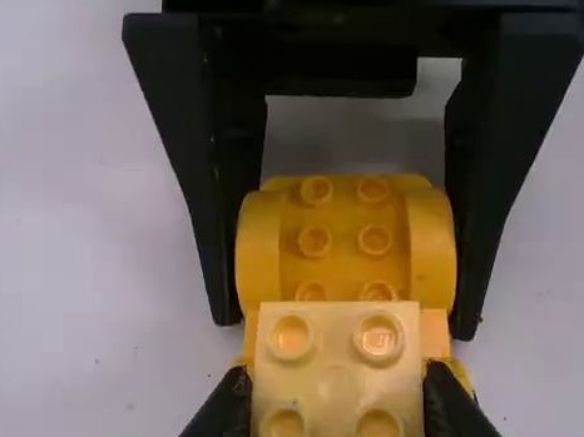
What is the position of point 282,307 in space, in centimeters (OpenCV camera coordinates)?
(-0.2, 1.7, 9.6)

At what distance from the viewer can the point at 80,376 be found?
147mm

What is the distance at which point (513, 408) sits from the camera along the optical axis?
0.13m

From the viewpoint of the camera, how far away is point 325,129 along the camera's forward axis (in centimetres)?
18.2

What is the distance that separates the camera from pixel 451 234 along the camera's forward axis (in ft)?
0.36

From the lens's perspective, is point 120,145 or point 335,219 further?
point 120,145

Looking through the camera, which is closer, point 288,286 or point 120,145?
point 288,286

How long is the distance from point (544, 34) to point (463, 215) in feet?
0.15

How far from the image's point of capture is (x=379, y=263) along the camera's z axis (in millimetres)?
116

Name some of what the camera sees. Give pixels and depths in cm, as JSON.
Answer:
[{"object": "pale yellow brick", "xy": [336, 406], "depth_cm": 8.5}]

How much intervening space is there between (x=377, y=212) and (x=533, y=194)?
0.07 meters

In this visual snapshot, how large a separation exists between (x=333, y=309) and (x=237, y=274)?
0.108ft

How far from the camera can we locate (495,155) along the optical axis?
10.7cm

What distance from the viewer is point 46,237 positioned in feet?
0.56

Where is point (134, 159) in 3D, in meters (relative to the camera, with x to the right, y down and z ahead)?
(-0.057, -0.022, 0.185)

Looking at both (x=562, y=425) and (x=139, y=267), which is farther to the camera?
(x=139, y=267)

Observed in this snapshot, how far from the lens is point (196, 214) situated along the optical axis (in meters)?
0.12

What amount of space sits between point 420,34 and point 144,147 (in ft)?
0.37
